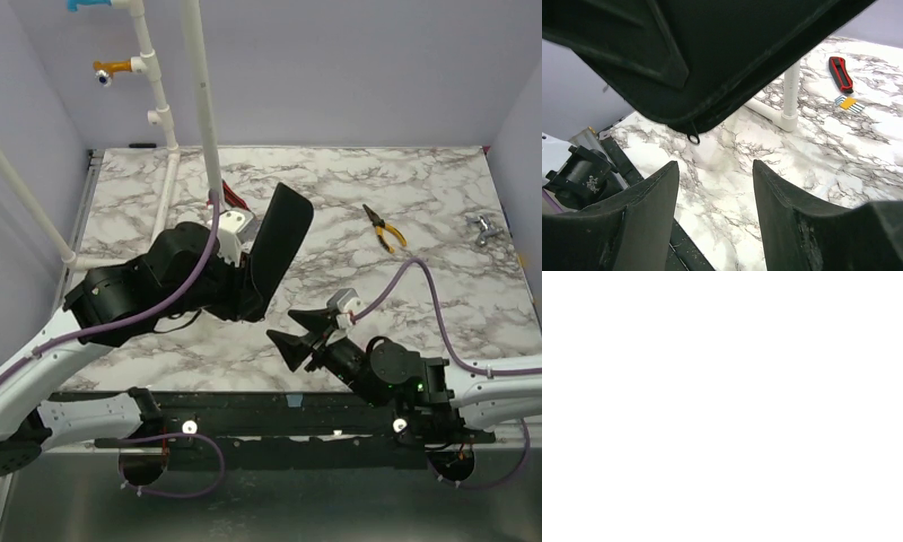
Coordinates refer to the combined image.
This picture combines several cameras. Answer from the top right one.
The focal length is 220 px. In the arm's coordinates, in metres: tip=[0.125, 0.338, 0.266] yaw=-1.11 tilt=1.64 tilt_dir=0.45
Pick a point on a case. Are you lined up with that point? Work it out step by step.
Case: at (711, 51)
Going straight down, the gripper lands at: (754, 265)
Gap right in the picture ≈ 0.012 m, after correcting for the viewing angle (in raw pixels, the point is left of the landing spot)
Gap up in the picture ≈ 0.032 m
Picture right, in the arm's axes = (cos(yaw), sin(yaw)) = (cos(-1.11), sin(-1.11)) = (0.445, -0.896)
Picture up, in the arm's axes = (-sin(yaw), cos(yaw)) = (0.896, 0.445)
Move = gap right × picture right + gap up × picture up = 0.012 × (0.445, -0.896) + 0.032 × (0.896, 0.445) = (0.034, 0.003) m
Goal = tip + move = (0.125, 0.338) + (0.034, 0.003) = (0.159, 0.341) m
Distance to move = √(0.034² + 0.003²) = 0.034 m
Lined up (within 0.02 m)? 0.034 ≥ 0.02, so no
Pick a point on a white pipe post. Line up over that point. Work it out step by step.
White pipe post: at (791, 96)
Going straight down, the gripper lands at: (754, 265)
Gap right in the picture ≈ 0.103 m
Gap up in the picture ≈ 0.244 m
Picture right, in the arm's axes = (cos(yaw), sin(yaw)) = (cos(-1.11), sin(-1.11)) = (0.445, -0.896)
Picture up, in the arm's axes = (-sin(yaw), cos(yaw)) = (0.896, 0.445)
Move = gap right × picture right + gap up × picture up = 0.103 × (0.445, -0.896) + 0.244 × (0.896, 0.445) = (0.264, 0.016) m
Goal = tip + move = (0.125, 0.338) + (0.264, 0.016) = (0.389, 0.354) m
Distance to move = √(0.264² + 0.016²) = 0.264 m
Lined up to begin with (within 0.02 m)? 0.264 ≥ 0.02, so no
